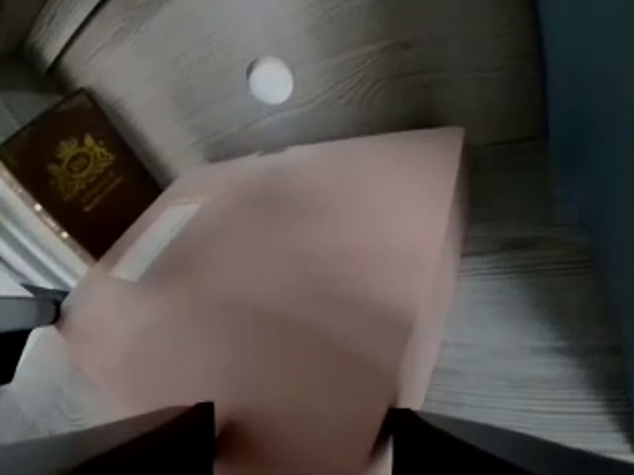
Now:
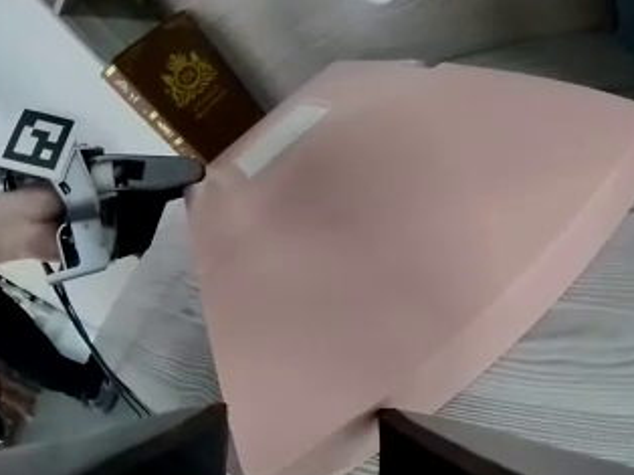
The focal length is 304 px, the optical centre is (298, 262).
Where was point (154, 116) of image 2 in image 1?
[38, 208]
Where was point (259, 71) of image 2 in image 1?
[159, 158]
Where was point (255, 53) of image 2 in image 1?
[154, 139]
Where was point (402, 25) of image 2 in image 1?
[299, 127]
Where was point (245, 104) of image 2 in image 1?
[142, 191]
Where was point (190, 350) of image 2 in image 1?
out of view
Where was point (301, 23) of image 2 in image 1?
[196, 115]
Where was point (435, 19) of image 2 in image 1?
[332, 123]
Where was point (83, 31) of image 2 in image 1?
out of view
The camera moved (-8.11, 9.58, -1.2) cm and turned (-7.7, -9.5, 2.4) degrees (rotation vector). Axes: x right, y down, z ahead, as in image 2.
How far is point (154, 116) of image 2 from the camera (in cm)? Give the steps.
In image 1: (38, 208)
Lens distortion: too large to triangulate
Depth ~ 35.9 cm
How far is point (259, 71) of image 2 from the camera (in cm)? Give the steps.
In image 1: (159, 158)
Lens distortion: too large to triangulate
Depth ~ 42.7 cm
